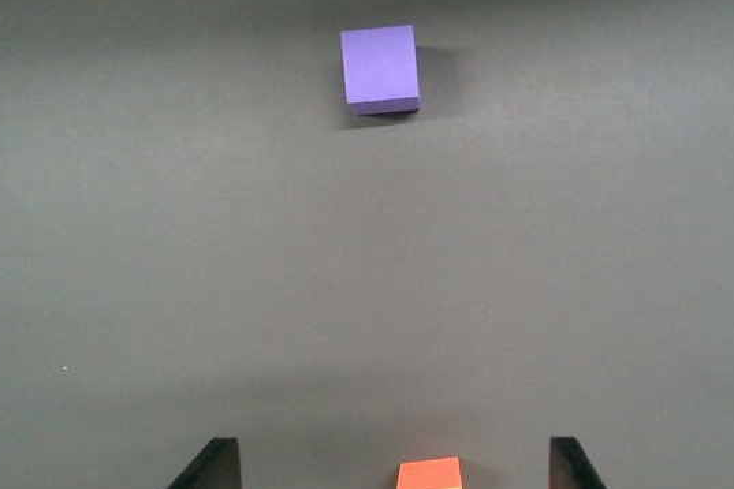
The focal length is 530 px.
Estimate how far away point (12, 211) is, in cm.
53.2
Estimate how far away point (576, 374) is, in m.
0.534
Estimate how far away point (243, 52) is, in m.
0.507
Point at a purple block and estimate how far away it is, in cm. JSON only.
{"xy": [380, 70], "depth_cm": 45.3}
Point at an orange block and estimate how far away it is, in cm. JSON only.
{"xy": [429, 485], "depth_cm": 50.3}
